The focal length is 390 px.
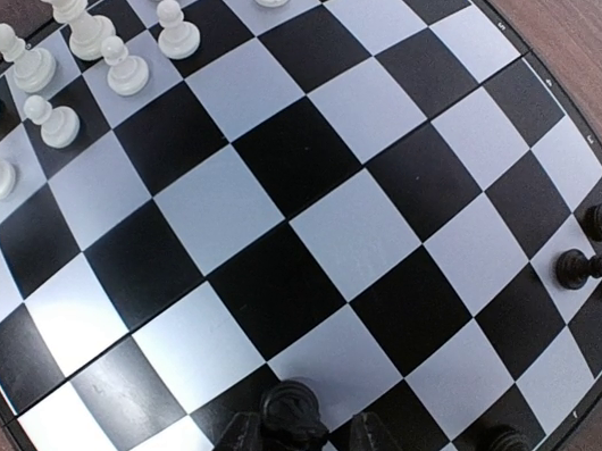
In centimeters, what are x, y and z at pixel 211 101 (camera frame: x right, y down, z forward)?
(-3.1, -4.3, 12.8)

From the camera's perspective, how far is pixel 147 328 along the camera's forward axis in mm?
114

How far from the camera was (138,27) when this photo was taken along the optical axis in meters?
0.132

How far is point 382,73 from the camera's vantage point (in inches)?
5.25

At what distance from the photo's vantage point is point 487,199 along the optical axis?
12.8 centimetres

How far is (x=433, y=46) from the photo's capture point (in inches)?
5.41

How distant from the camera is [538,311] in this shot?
0.400 ft

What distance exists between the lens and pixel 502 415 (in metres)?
0.115

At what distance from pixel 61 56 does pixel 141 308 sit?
0.109 meters

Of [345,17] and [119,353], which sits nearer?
[119,353]

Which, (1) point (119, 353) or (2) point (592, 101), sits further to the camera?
(2) point (592, 101)

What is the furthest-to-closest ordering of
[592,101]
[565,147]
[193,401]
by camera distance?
1. [592,101]
2. [565,147]
3. [193,401]

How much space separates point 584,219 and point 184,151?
0.517ft

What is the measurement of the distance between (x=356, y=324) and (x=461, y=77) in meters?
0.102

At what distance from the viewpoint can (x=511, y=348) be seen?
11.9 cm

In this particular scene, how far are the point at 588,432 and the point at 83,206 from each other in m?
0.239

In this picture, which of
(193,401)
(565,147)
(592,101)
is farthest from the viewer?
(592,101)

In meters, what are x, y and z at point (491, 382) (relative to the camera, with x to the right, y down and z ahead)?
(0.067, 0.055, 0.117)

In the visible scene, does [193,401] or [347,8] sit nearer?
[193,401]

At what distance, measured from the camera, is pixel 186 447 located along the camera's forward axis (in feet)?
0.355

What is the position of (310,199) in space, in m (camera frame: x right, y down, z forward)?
(0.003, -0.008, 0.124)

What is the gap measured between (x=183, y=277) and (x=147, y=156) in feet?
0.142

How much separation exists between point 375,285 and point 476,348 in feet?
0.142
